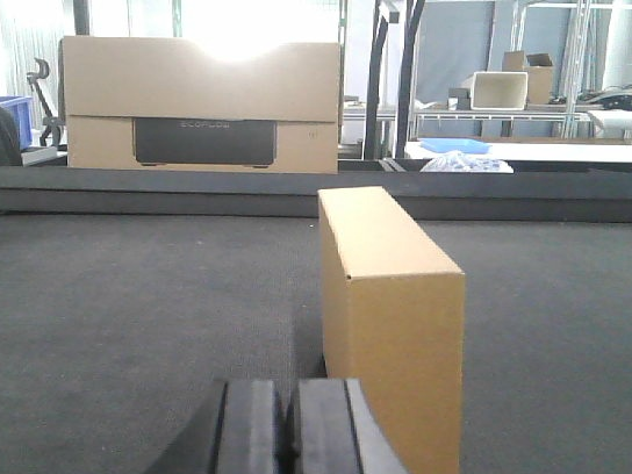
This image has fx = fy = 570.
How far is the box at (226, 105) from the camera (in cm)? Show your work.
Real size ≈ 44.9 cm
Edges: (65, 101), (336, 108)
Size in pixels = sqrt((336 - 65)^2 + (108 - 101)^2) = 271 px
Distance from the camera = focal length * real size / size in pixels = 570 * 44.9 / 271 = 94.4 cm
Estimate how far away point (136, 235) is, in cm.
85.3
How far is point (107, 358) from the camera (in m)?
0.48
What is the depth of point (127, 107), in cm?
94.0
